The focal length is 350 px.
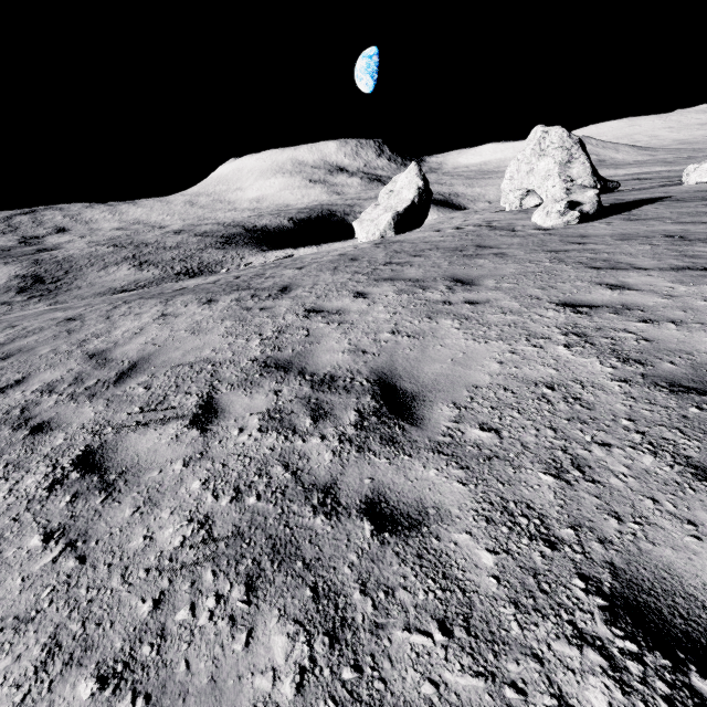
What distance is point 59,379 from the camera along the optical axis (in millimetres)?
5363

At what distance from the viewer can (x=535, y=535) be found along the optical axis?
1.92 meters

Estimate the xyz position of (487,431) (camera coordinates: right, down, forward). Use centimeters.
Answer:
(105, 61, 276)

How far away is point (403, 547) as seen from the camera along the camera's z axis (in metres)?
1.98

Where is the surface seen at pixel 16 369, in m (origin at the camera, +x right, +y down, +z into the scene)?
(-5.93, 0.28, 6.21)

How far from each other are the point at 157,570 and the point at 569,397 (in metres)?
3.24

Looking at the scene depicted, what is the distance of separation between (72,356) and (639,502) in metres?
8.11

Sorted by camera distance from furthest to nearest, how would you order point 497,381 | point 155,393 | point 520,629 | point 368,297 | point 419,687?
1. point 368,297
2. point 155,393
3. point 497,381
4. point 520,629
5. point 419,687

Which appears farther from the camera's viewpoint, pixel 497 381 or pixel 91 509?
pixel 497 381

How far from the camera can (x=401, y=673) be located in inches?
57.6

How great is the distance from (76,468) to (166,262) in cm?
8688

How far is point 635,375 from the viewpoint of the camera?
3.12 meters

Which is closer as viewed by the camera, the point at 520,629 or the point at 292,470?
the point at 520,629

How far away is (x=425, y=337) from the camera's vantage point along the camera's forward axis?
460cm

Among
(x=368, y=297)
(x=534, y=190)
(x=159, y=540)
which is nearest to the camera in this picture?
(x=159, y=540)

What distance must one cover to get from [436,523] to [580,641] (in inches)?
31.1

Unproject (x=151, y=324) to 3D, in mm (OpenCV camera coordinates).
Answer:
(-4400, -639, 7715)

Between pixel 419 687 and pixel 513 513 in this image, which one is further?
pixel 513 513

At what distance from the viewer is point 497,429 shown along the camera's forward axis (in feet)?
9.07

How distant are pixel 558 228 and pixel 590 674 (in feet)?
41.7

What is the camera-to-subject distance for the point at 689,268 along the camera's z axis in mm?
5434

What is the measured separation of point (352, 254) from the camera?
13.2 m

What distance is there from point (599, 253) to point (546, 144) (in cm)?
2541
